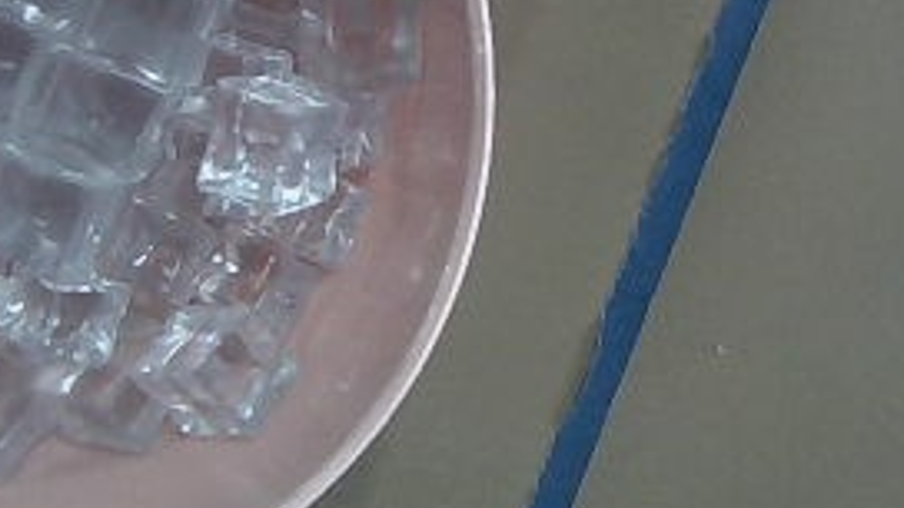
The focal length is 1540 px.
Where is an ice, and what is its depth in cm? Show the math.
Pixel: (274, 124)
Edges: (263, 215), (277, 77)
Size in the image = √((277 - 263)² + (215 - 77)²) = 139 px
Actual size ≈ 2.9 cm
Distance from the camera = focal length · actual size / size in the image = 1540 · 2.9 / 139 = 32.1 cm
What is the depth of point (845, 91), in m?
0.368
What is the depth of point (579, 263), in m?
0.371
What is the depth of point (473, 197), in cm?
27.4
